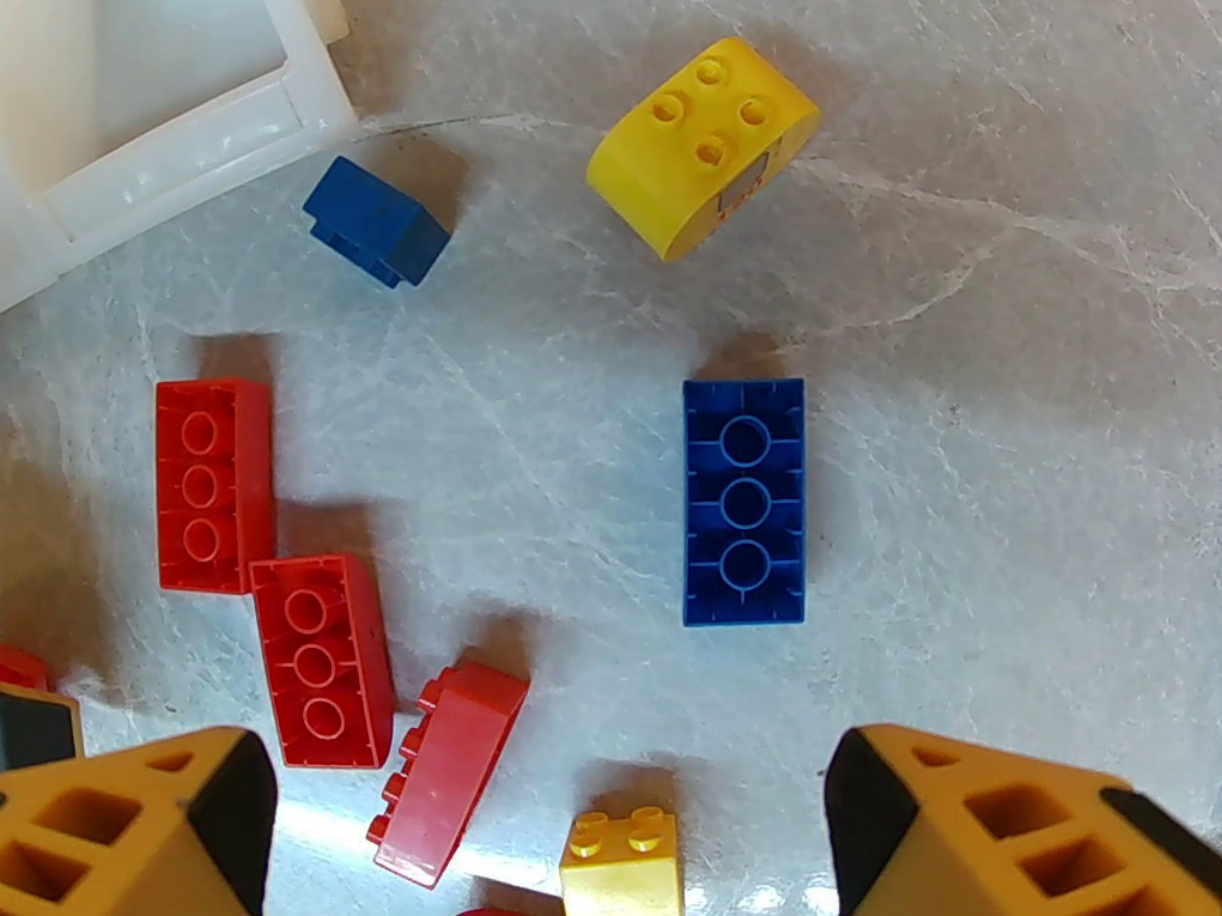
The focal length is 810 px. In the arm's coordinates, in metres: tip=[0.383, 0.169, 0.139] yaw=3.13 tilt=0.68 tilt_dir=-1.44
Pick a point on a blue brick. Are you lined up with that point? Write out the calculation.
Blue brick: pixel (745, 502)
Spot straight below the gripper: (595, 615)
Error right in the image ≈ 0.041 m
Error up in the image ≈ 0.031 m
Image right, in the arm's axes = (cos(yaw), sin(yaw)) = (cos(3.13), sin(3.13)) = (-1.000, 0.012)
Image up, in the arm's axes = (-sin(yaw), cos(yaw)) = (-0.012, -1.000)
Move = error right × image right + error up × image up = 0.041 × (-1.000, 0.012) + 0.031 × (-0.012, -1.000) = (-0.041, -0.031) m
New position = tip + move = (0.383, 0.169) + (-0.041, -0.031) = (0.342, 0.138) m
Distance to move = √((-0.041)² + (-0.031)²) = 0.051 m
Lined up (within 0.02 m)? 0.051 ≥ 0.02, so no
